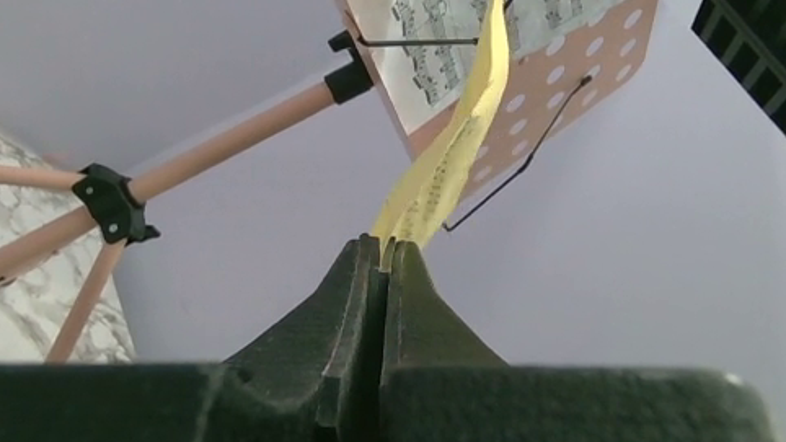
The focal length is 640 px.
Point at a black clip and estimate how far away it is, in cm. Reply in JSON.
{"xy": [105, 194], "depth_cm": 45.1}
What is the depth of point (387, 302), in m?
0.103
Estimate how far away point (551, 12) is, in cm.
44.8
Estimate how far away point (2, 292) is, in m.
0.683
